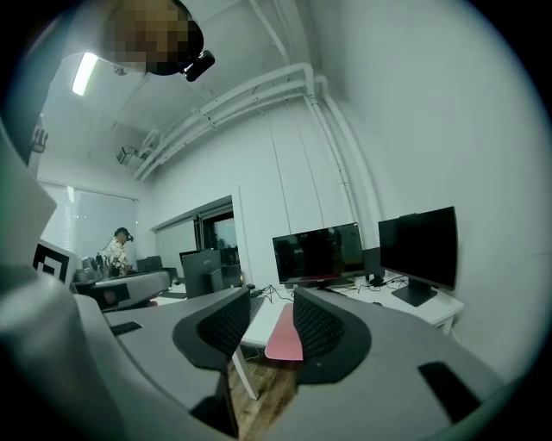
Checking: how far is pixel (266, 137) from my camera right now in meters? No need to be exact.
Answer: 1.4
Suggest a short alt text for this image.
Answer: Fisheye view of a white-walled office
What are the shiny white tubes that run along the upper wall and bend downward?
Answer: They are pipes fixed to the wall.
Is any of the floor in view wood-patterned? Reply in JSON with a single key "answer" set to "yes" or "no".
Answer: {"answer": "yes"}
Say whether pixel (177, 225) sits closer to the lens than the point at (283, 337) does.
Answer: No
